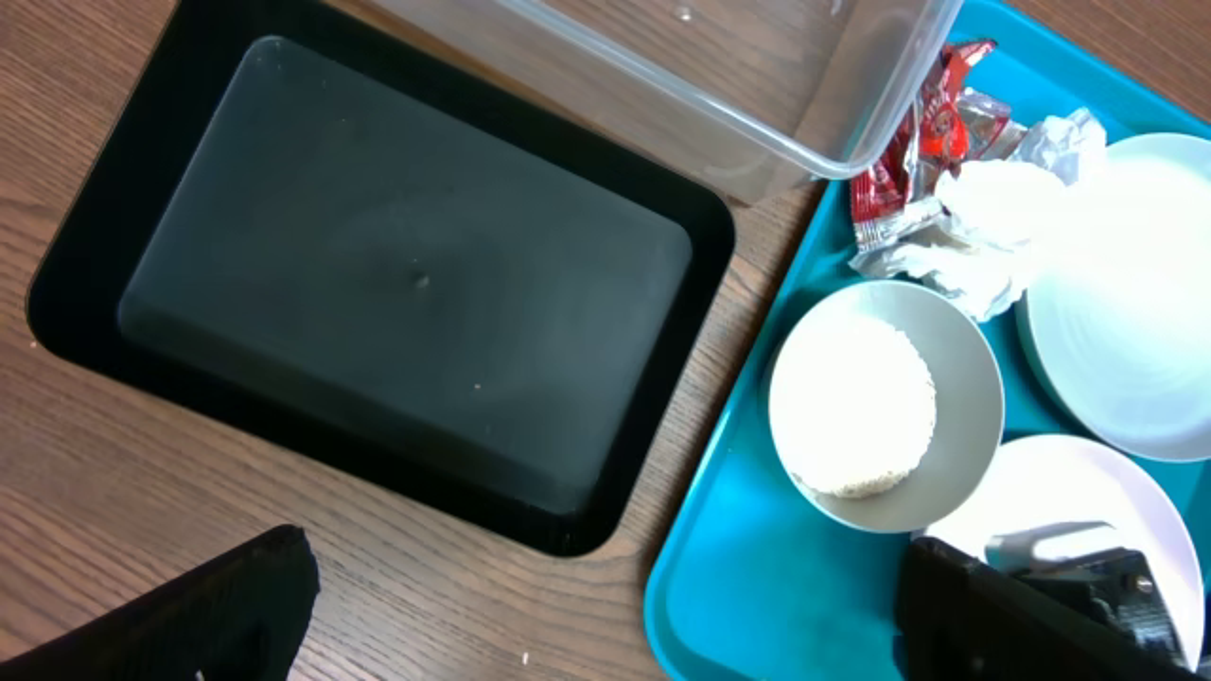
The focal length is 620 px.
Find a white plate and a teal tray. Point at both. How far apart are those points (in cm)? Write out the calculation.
White plate: at (1117, 311), depth ≈ 36.0 cm
Teal tray: at (771, 585), depth ≈ 33.0 cm
Difference across the image ≈ 26.1 cm
Depth difference = 36.0 - 33.0 = 3.0 cm
Straight-line distance = sqrt(difference across the image^2 + depth difference^2) = sqrt(26.1^2 + 3.0^2) = 26.3 cm
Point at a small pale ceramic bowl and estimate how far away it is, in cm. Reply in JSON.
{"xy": [918, 502], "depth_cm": 30.9}
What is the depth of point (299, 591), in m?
0.091
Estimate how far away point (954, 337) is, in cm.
31.0
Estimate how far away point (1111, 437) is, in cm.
35.1
